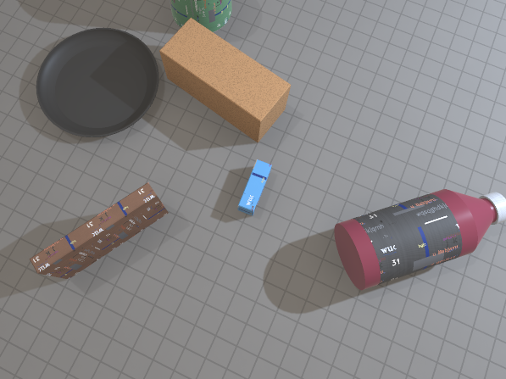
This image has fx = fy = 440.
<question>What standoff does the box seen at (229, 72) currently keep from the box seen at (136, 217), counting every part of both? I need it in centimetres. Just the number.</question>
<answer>12</answer>
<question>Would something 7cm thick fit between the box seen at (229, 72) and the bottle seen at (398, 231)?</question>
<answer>yes</answer>
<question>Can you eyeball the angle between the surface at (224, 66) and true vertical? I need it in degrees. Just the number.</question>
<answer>90</answer>
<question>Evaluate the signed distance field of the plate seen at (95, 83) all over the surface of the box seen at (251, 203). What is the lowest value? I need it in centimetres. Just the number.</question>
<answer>13</answer>
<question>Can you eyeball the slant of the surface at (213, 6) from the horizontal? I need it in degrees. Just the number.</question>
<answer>90</answer>
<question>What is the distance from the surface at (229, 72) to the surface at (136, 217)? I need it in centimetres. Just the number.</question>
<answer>17</answer>
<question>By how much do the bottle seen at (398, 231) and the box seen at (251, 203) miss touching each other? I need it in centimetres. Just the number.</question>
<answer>8</answer>
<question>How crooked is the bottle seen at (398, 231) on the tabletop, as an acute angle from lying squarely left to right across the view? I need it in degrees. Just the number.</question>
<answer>18</answer>
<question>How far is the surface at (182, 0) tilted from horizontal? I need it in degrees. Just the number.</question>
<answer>90</answer>
